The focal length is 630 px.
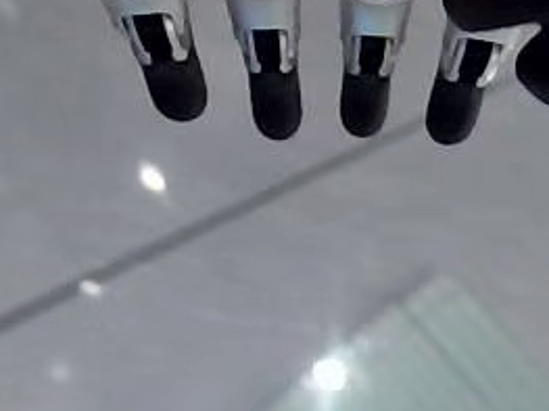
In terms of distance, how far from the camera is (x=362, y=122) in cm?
21.2

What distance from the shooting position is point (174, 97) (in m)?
0.183

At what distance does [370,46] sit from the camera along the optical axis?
17.9 cm

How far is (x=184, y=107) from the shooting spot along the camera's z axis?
0.612 feet
